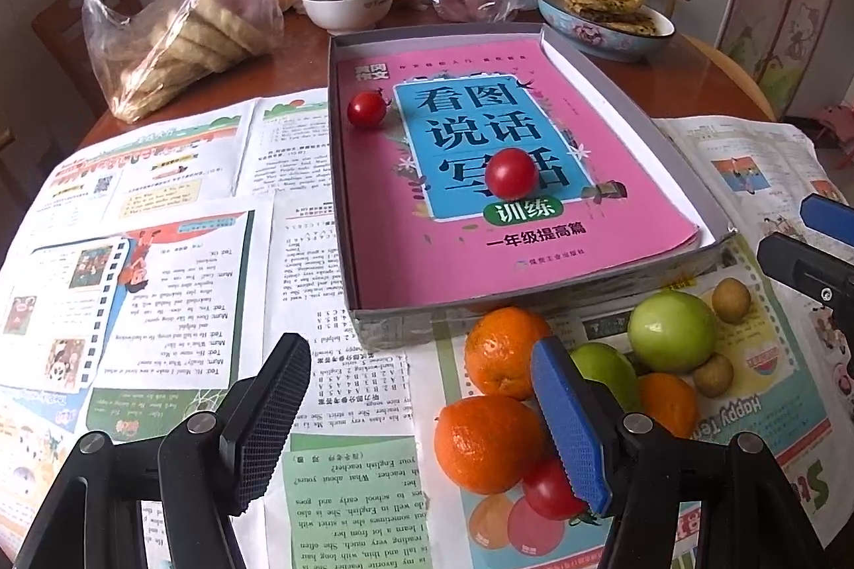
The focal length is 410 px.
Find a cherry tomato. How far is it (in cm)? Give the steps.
Location: (512, 175)
Edge pixels: (487, 186), (534, 162)
Span in the image = sqrt((534 - 487)^2 + (186 - 162)^2) = 53 px
Real span ≈ 3.2 cm
Depth = focal length * real span / span in the image = 410 * 3.2 / 53 = 24.8 cm
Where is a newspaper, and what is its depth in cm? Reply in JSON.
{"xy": [361, 545], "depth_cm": 13.5}
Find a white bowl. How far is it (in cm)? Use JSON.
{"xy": [346, 4], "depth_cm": 39.3}
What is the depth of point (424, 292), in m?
0.21
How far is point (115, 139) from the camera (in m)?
0.33
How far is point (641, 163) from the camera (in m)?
0.27
